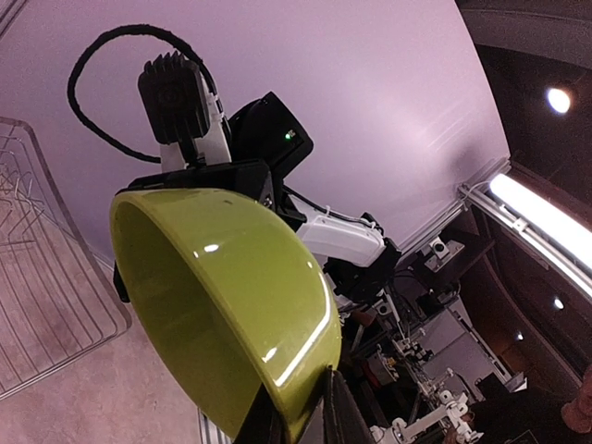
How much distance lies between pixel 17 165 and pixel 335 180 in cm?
66.6

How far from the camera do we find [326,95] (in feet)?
1.97

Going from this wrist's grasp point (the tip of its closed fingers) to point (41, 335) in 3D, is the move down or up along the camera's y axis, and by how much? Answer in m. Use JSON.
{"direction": "down", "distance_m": 0.108}

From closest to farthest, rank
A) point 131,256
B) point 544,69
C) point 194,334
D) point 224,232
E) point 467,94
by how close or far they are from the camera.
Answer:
point 224,232, point 131,256, point 194,334, point 467,94, point 544,69

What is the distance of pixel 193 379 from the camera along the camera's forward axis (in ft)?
0.49

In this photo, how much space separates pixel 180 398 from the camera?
1.661 ft

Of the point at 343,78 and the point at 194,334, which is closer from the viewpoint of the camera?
the point at 194,334

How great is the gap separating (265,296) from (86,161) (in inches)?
24.12

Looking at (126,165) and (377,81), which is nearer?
(126,165)

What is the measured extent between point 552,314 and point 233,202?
484.0 cm

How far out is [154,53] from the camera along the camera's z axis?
0.47 m

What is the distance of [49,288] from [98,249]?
0.20 m

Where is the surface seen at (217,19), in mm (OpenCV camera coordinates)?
(-136, -348, 476)

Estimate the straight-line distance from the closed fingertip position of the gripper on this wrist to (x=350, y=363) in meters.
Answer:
3.50

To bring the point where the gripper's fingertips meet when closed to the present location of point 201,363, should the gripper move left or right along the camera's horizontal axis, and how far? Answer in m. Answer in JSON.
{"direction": "left", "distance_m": 0.051}

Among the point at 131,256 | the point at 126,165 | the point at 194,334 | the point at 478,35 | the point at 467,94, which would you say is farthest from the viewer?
the point at 478,35

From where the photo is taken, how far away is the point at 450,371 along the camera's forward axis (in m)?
3.13

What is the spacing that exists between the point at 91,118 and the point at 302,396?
613 millimetres

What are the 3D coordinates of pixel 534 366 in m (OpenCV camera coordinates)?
(3.382, 2.053, 3.487)

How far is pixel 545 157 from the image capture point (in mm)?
2533

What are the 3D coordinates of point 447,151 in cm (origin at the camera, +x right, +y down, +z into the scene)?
(37.2, -17.7, 74.1)

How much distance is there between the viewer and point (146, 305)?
14.6 centimetres

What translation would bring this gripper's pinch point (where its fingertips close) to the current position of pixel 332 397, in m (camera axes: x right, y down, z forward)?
(0.008, -0.006, -0.019)

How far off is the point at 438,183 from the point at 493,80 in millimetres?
2825

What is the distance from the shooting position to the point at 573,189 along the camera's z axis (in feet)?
7.54

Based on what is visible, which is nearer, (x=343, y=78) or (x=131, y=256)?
(x=131, y=256)

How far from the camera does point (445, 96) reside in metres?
0.67
